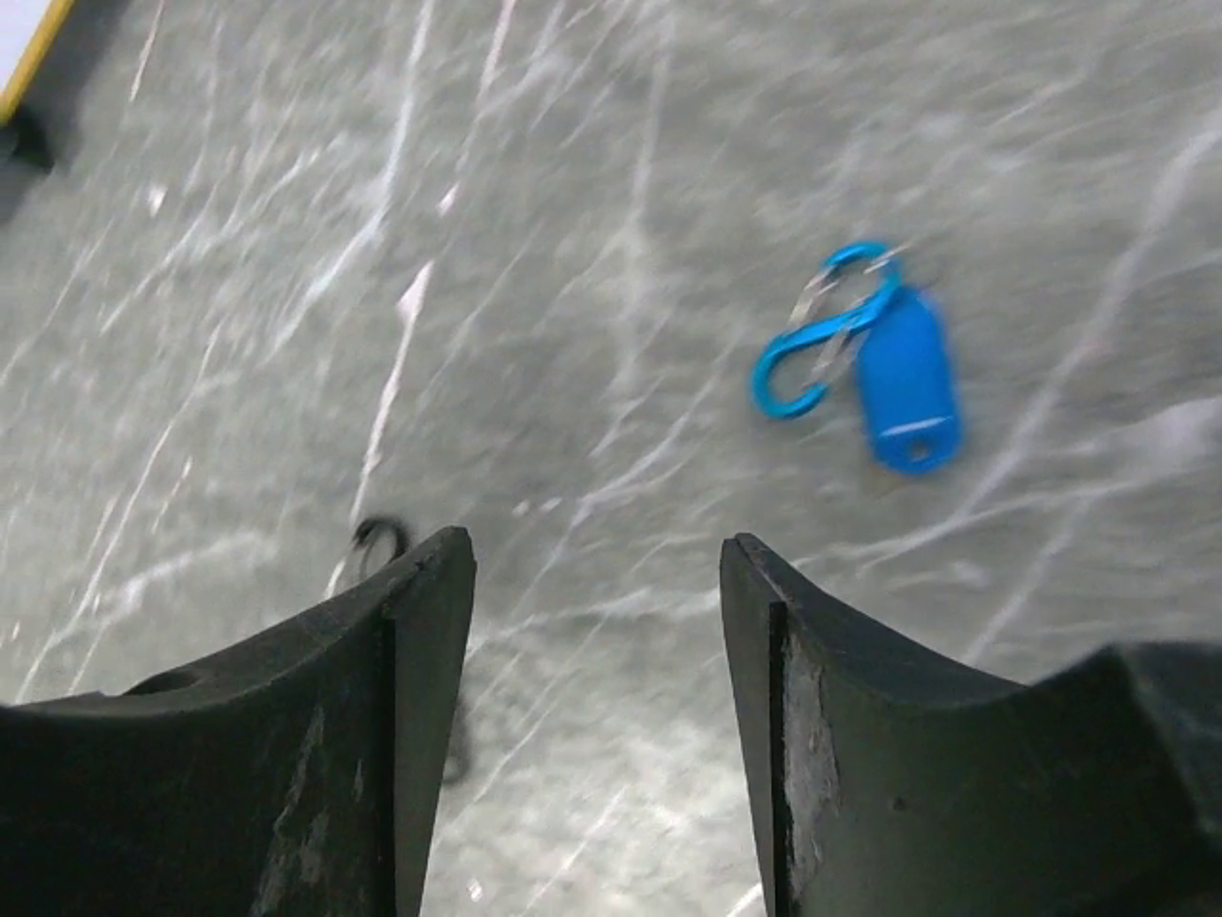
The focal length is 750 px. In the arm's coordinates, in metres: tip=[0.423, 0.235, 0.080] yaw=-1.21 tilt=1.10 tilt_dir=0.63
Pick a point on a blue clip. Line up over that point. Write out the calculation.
Blue clip: pixel (860, 316)
Spot straight below the gripper: (728, 546)
Error right in the image ~ 0.040 m
Error up in the image ~ 0.058 m
Image right, in the arm's axes = (cos(yaw), sin(yaw)) = (cos(-1.21), sin(-1.21)) = (0.353, -0.936)
Image up, in the arm's axes = (-sin(yaw), cos(yaw)) = (0.936, 0.353)
Move = error right * image right + error up * image up = 0.040 * (0.353, -0.936) + 0.058 * (0.936, 0.353) = (0.068, -0.017) m
New position = tip + move = (0.423, 0.235) + (0.068, -0.017) = (0.491, 0.218) m
Distance to move = sqrt(0.068**2 + (-0.017)**2) = 0.070 m
Lined up already (within 0.02 m)? 0.070 >= 0.02, so no
